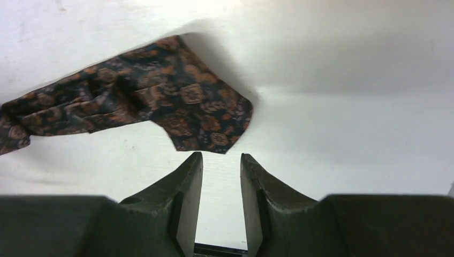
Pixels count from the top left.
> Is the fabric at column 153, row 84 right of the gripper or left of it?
left
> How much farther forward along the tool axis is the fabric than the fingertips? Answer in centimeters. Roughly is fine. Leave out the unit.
7
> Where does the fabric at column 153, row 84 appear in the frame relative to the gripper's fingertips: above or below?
above
